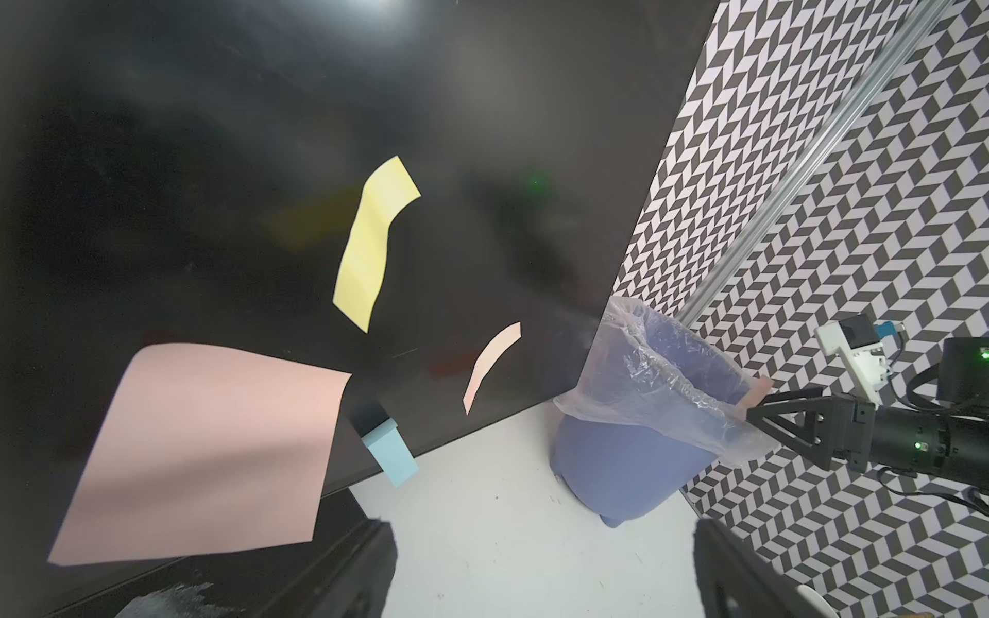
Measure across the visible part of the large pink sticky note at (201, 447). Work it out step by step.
True size ≈ 8.3 cm
Endpoints: (178, 556), (224, 347)
Apparent size = sqrt((224 - 178)^2 + (556 - 347)^2) = 214 px
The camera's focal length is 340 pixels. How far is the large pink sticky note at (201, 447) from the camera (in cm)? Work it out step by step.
Distance = focal length * true size / apparent size = 340 * 8.3 / 214 = 13.2 cm
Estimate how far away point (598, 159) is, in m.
0.254
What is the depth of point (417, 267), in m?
0.185
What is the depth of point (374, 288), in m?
0.171
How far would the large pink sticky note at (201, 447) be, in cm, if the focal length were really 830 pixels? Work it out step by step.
Distance = focal length * true size / apparent size = 830 * 8.3 / 214 = 32.2 cm
